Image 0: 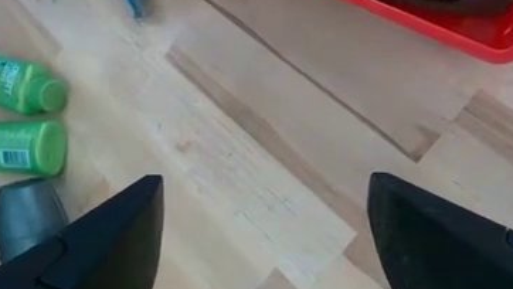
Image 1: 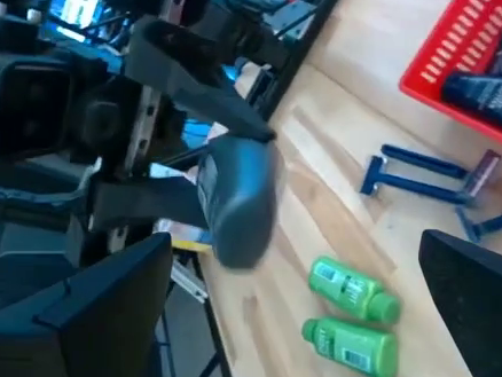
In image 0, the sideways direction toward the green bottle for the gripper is left.
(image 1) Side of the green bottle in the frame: right.
